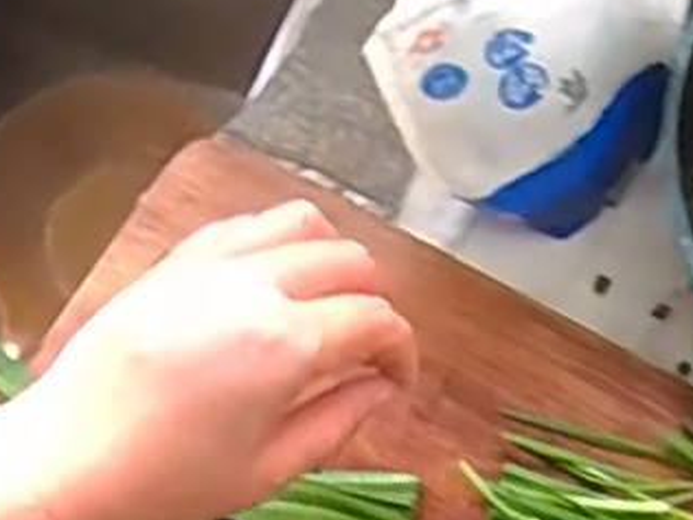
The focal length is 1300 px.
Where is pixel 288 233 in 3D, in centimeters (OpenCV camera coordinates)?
(-2.0, -0.9, 44.7)

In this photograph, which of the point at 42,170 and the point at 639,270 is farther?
the point at 42,170

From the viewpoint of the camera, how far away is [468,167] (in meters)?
0.560

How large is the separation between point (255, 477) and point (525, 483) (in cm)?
14.8

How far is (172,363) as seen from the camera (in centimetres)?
40.8

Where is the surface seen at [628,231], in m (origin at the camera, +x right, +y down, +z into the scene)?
(0.131, -0.013, 0.595)

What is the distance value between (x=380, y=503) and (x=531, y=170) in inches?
6.21

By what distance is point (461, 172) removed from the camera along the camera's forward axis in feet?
1.842

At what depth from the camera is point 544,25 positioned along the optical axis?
0.507 meters

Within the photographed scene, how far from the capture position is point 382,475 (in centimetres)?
54.3

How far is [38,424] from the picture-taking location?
0.416m

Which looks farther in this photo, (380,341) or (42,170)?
(42,170)

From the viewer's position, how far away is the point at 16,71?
0.864m

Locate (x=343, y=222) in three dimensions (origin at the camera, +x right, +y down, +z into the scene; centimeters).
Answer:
(-0.1, -1.7, 58.0)

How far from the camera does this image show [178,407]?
40.5 centimetres

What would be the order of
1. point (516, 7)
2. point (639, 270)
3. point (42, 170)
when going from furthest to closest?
point (42, 170) > point (639, 270) > point (516, 7)

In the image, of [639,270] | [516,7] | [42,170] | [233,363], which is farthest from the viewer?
[42,170]

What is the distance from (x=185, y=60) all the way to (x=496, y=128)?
15.17 inches

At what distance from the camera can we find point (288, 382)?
16.19 inches

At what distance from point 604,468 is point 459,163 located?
0.473 feet

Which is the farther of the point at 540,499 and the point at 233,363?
the point at 540,499

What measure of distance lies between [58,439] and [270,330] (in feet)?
0.238

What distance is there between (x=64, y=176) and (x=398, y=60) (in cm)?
38.3
